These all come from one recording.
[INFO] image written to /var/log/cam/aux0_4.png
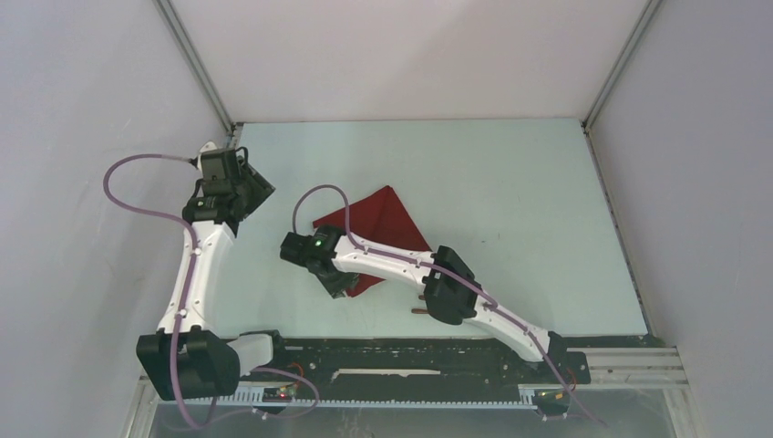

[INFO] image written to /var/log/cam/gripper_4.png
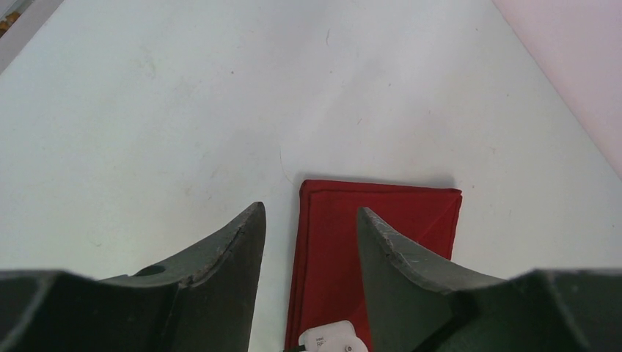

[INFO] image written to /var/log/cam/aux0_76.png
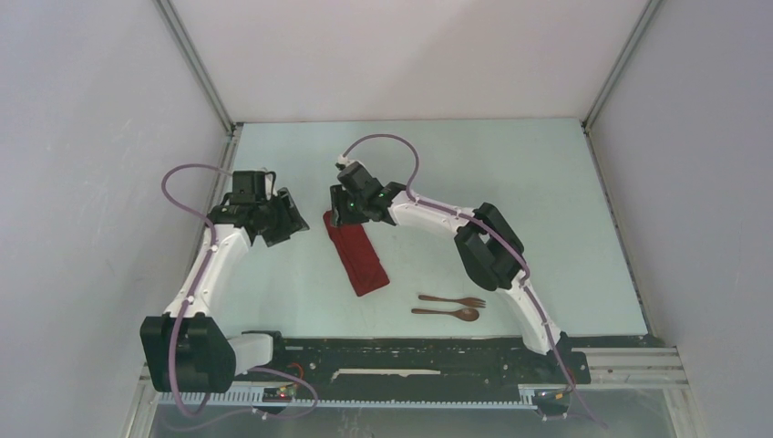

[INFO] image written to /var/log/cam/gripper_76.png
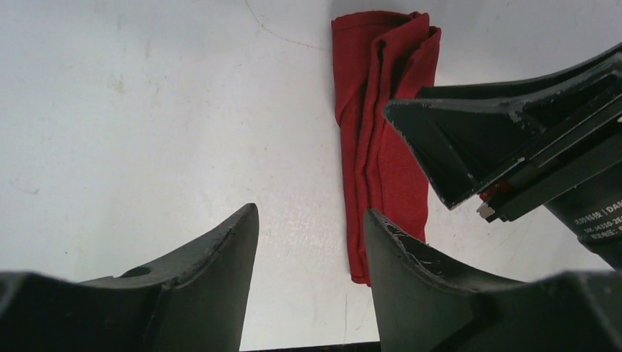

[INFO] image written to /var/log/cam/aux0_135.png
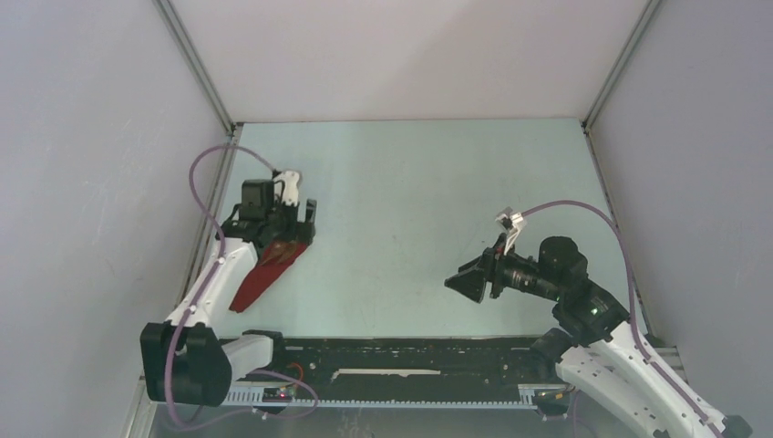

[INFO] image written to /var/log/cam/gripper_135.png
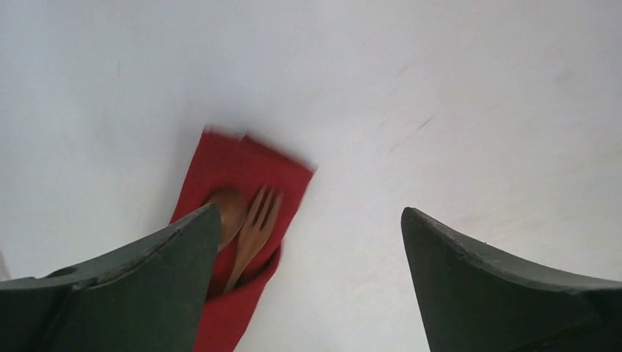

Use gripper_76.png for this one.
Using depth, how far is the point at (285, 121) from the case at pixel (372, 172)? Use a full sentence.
From the point at (285, 121) to the case at pixel (372, 172) it is 3.6in.

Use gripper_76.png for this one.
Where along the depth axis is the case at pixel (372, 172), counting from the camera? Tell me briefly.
The scene depth at the case at pixel (372, 172) is 11.2in.

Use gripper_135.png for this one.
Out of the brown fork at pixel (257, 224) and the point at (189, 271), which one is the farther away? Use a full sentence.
For the brown fork at pixel (257, 224) versus the point at (189, 271), the deeper object is the brown fork at pixel (257, 224).

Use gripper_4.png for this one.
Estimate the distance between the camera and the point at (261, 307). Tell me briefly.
Measured from the camera, the point at (261, 307) is 14.2in away.

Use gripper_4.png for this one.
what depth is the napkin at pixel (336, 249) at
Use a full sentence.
The napkin at pixel (336, 249) has a depth from the camera of 15.3in.

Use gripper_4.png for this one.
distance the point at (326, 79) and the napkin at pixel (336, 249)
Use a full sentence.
The actual distance between the point at (326, 79) and the napkin at pixel (336, 249) is close to 8.1in.

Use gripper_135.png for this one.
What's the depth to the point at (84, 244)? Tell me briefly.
The depth of the point at (84, 244) is 10.6in.

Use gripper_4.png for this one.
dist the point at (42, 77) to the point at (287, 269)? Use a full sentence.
Taking depth into account, the point at (42, 77) and the point at (287, 269) are 11.7in apart.

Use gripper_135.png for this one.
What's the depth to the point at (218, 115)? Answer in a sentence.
The camera's distance to the point at (218, 115) comes out to 10.2in.

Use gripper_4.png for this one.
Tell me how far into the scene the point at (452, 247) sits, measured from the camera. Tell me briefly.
The point at (452, 247) appears at a camera distance of 18.2in.

